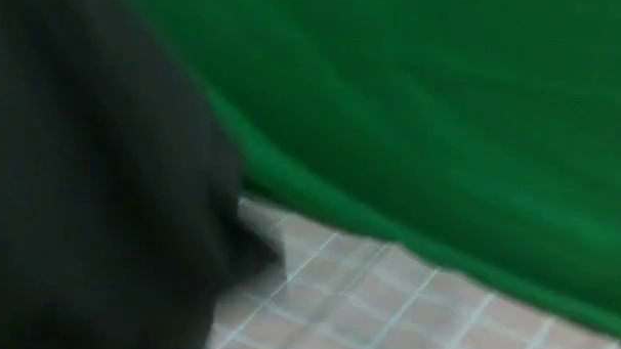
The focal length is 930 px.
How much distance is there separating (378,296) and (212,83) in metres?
0.253

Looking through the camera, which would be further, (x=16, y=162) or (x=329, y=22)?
(x=329, y=22)

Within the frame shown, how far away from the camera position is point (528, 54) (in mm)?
652

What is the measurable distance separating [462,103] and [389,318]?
0.545ft

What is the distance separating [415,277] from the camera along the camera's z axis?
2.341 ft

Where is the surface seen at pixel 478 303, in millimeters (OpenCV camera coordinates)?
(123, 95, 688)

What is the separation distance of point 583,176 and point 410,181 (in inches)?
5.31

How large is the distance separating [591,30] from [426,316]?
0.735 feet

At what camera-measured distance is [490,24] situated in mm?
657

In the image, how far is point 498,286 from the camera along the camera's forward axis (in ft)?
2.315

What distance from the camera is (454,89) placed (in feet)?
2.275

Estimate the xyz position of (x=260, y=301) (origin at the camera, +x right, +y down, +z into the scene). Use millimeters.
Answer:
(-37, 95, 691)

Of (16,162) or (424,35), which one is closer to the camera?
(16,162)

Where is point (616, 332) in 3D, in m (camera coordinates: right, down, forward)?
(0.215, 0.112, 0.662)

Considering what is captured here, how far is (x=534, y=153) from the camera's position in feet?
2.231

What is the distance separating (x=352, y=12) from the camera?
71.1 cm

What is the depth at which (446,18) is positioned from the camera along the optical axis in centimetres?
67.1

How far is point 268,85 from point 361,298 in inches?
8.07

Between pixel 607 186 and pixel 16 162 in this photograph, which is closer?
pixel 16 162

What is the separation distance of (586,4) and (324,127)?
0.236 metres

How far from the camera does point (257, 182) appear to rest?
2.695 feet
